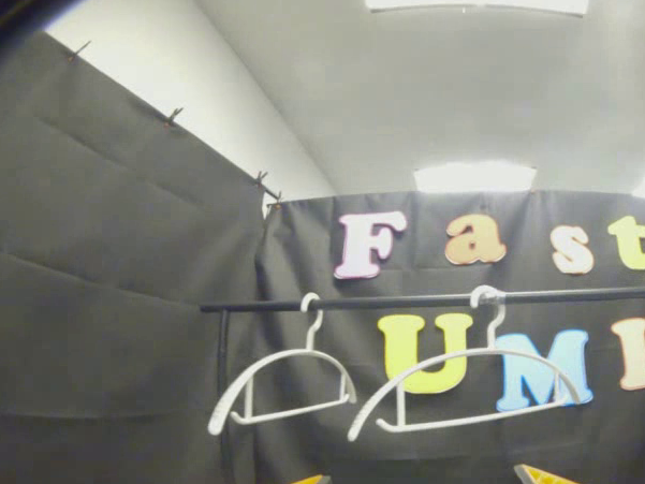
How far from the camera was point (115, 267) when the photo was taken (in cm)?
89.7

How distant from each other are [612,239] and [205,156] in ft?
5.274

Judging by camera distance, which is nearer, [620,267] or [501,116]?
[620,267]

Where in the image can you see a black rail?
(636,291)

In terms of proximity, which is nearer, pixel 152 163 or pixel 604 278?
pixel 604 278

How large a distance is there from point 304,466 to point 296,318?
0.604 meters

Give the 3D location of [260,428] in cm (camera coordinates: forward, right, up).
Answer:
(101.7, -25.6, -70.4)

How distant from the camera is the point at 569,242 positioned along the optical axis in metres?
0.966

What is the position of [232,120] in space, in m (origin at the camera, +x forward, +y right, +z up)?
(1.873, -0.561, 0.811)

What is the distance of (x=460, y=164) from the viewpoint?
2.844 metres

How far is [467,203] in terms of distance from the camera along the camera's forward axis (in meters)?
1.309

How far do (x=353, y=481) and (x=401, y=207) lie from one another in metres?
1.205

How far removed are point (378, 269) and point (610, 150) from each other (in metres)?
2.539

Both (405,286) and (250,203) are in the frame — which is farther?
(250,203)

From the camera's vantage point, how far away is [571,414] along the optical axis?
70.7cm

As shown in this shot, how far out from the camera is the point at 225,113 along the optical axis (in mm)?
1819

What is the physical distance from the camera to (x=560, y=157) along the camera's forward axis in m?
2.426

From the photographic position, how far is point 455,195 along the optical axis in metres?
1.353
